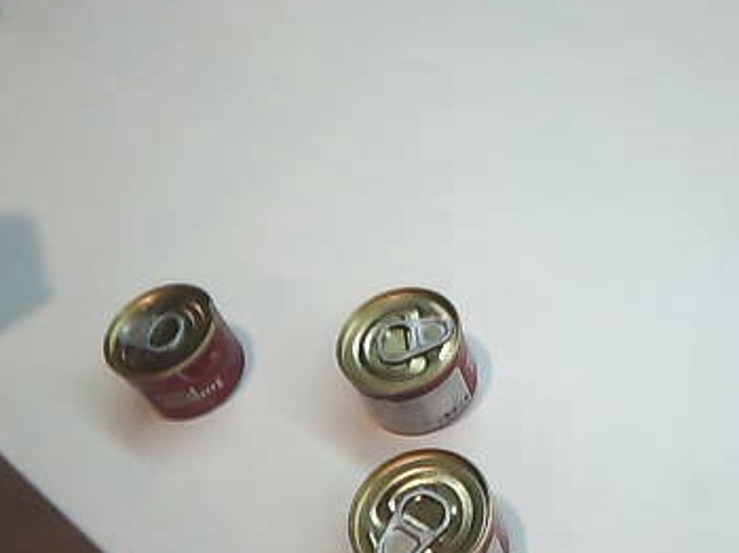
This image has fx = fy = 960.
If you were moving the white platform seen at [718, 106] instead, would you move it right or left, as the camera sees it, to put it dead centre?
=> Left.
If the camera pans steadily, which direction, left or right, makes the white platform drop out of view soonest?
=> Left.
